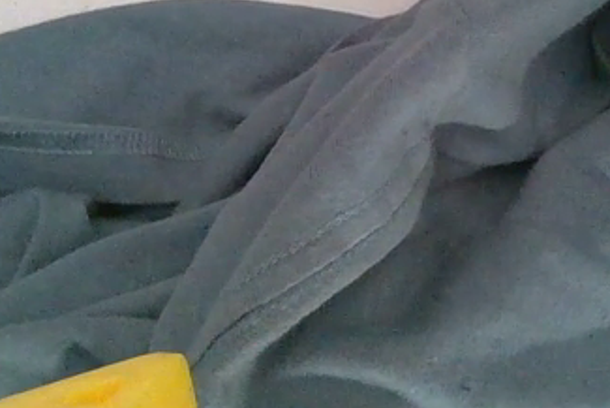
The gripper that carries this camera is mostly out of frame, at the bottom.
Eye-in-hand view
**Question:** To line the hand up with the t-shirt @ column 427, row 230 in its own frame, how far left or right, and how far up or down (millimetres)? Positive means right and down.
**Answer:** [3, 36]

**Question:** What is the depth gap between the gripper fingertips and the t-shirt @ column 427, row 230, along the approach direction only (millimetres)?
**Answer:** 88

